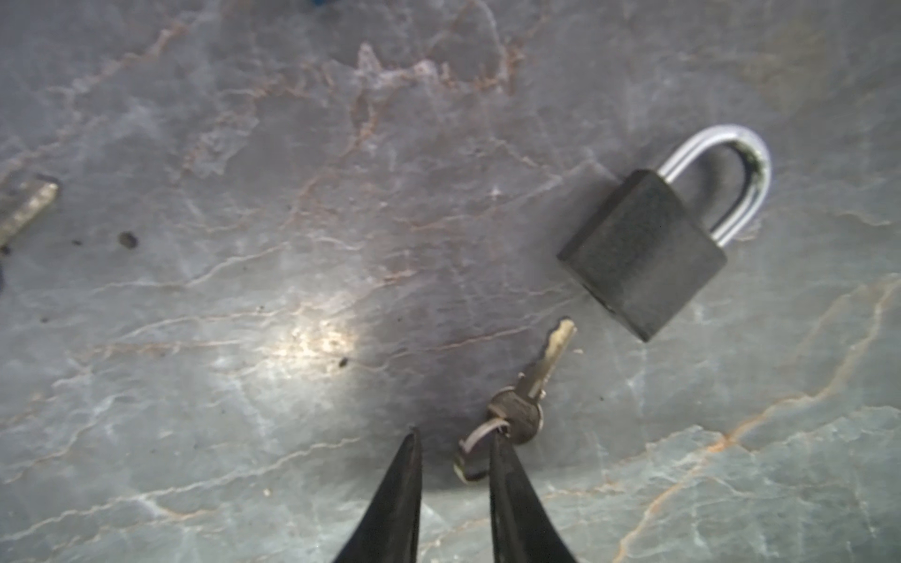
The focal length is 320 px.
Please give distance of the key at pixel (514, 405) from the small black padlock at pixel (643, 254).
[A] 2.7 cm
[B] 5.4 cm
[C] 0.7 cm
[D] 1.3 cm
[B] 5.4 cm
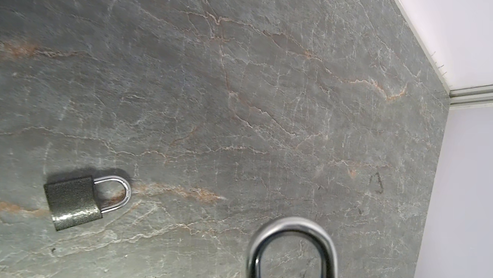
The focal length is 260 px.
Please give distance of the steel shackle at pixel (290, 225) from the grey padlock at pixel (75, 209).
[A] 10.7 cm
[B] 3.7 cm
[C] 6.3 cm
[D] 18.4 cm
[D] 18.4 cm
